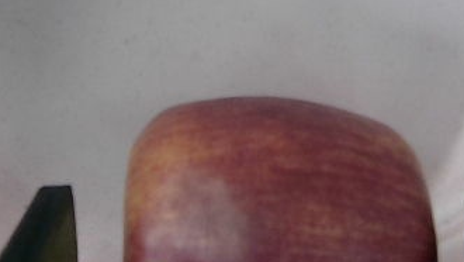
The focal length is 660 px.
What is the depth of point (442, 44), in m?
0.168
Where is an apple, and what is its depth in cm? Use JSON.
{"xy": [283, 247], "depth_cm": 11.8}
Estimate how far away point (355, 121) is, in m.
0.146
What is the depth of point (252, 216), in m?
0.121
